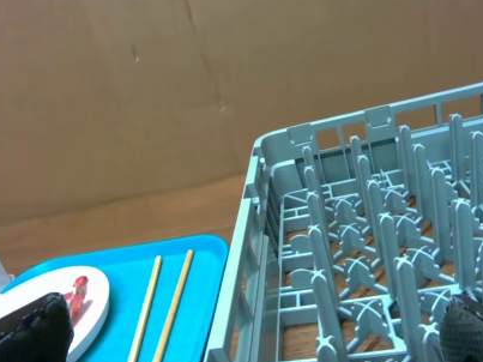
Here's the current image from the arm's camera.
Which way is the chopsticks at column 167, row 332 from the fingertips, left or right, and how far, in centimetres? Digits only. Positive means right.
-8.1

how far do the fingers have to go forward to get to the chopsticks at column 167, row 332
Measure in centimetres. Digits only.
19.0

